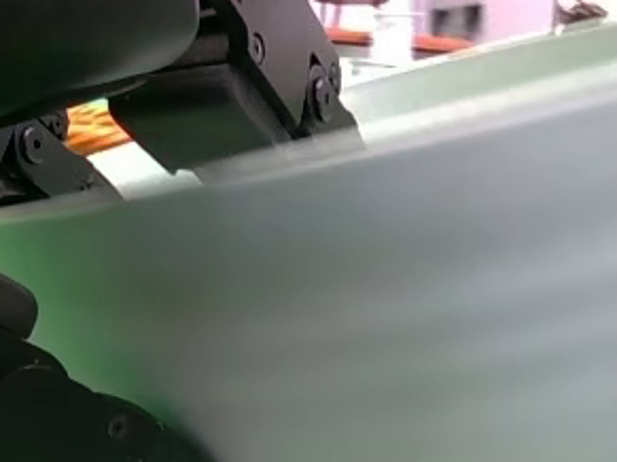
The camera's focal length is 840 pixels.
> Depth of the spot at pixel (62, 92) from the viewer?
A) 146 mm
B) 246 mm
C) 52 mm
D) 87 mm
D) 87 mm
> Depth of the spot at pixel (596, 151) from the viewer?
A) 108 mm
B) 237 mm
A) 108 mm
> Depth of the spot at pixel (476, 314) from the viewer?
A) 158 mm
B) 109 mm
B) 109 mm
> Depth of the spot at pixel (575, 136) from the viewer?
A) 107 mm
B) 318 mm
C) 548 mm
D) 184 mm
A) 107 mm
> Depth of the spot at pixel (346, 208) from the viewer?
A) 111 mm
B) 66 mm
A) 111 mm
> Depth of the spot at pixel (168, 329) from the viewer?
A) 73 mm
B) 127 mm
B) 127 mm
